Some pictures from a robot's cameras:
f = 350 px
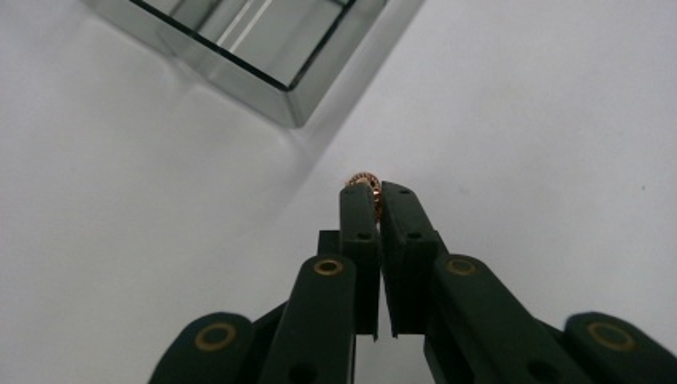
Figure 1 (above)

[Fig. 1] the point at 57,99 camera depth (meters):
0.15
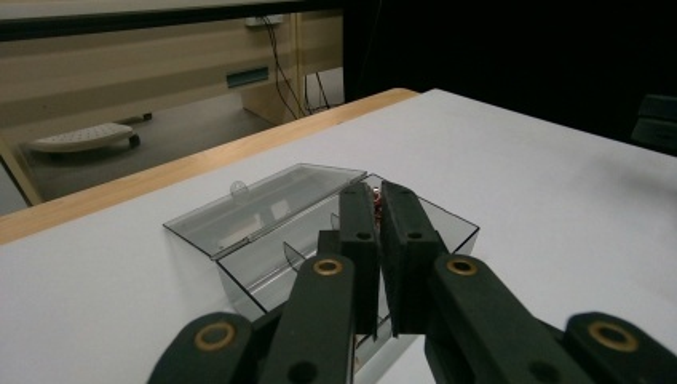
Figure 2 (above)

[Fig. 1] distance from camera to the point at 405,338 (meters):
0.13
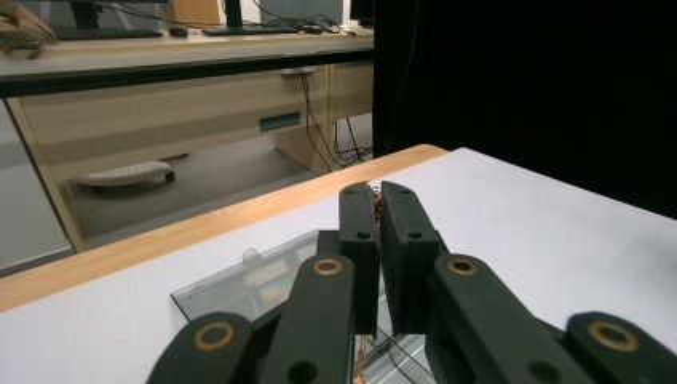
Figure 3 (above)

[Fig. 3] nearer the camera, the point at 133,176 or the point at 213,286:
point at 213,286
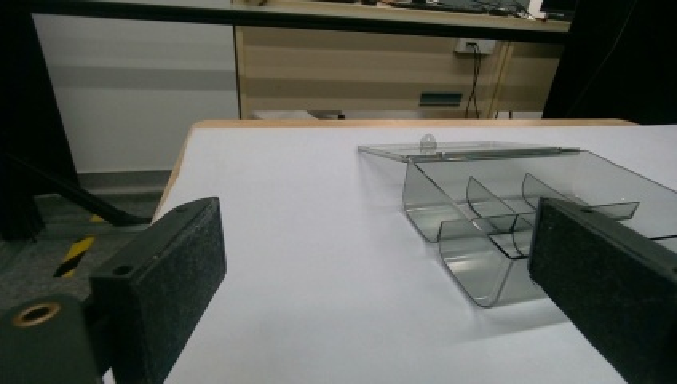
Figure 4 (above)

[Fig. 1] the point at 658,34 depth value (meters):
0.15
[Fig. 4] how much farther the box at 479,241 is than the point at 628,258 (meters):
0.13
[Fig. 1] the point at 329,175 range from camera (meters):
0.14
